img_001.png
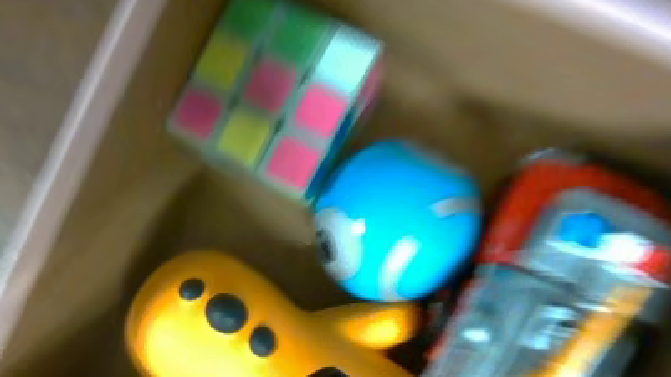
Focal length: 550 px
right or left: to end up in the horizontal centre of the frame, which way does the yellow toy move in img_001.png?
right
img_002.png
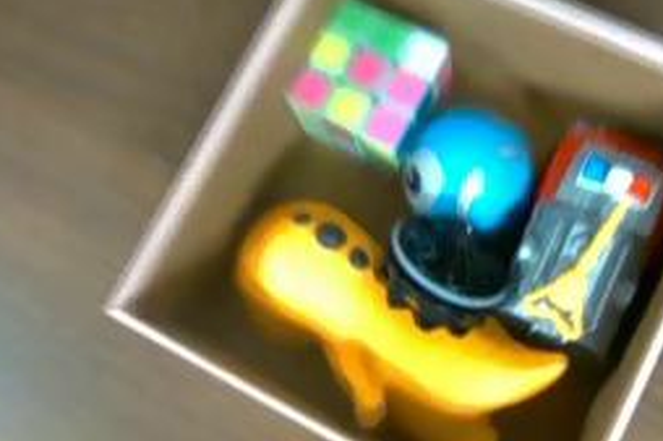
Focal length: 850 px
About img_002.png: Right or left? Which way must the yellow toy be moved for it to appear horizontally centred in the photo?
left
